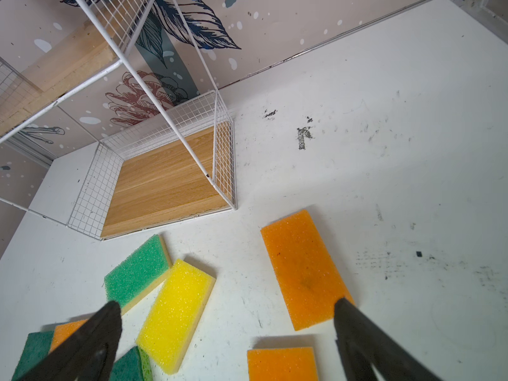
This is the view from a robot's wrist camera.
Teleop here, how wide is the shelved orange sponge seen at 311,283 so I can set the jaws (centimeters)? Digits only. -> 6.6
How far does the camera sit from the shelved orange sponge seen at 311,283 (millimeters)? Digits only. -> 241
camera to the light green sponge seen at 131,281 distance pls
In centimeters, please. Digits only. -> 34.4
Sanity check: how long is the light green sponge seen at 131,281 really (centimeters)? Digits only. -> 11.8
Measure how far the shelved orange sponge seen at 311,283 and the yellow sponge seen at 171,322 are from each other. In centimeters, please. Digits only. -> 18.5
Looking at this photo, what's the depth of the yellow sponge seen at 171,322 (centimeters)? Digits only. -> 28.3
